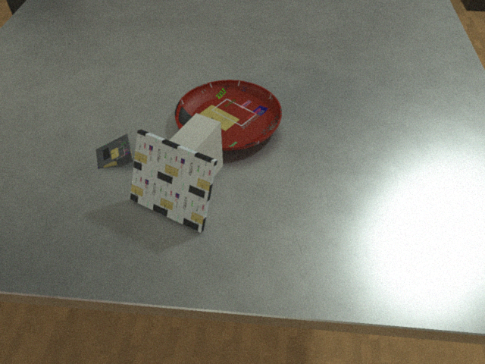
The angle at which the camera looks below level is 48 deg.
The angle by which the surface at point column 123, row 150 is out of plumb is 70 deg.
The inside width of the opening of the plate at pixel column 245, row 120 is 19.5 centimeters.
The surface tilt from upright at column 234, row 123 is 90 deg.
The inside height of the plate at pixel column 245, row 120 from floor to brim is 2.2 centimeters.
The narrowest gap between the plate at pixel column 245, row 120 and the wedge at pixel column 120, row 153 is 8.9 centimeters.
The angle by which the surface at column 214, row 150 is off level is 90 deg.
